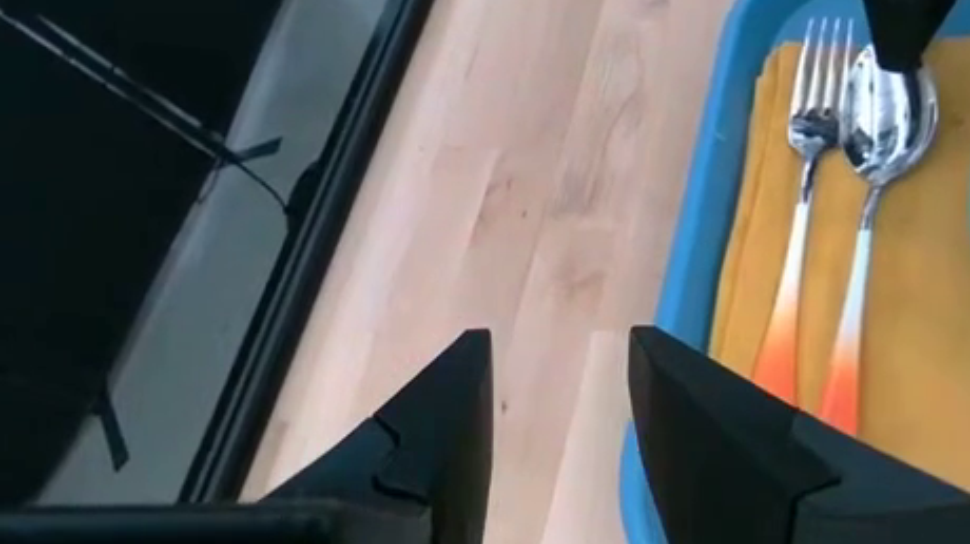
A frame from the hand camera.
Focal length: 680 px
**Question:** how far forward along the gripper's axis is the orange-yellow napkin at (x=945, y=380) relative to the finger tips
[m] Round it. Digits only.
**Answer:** 0.12

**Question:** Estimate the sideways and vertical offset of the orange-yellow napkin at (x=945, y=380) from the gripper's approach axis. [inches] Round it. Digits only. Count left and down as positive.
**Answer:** [-6, 3]

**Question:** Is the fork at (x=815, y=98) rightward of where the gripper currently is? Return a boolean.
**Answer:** True

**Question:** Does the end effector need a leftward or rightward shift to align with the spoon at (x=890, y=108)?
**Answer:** right

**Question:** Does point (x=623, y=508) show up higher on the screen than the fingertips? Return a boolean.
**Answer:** False

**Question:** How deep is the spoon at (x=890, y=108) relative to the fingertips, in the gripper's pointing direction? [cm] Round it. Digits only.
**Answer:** 20

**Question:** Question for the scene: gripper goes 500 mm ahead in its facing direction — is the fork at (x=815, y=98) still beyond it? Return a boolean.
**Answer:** False

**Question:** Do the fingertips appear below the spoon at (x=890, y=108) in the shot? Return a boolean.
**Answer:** True

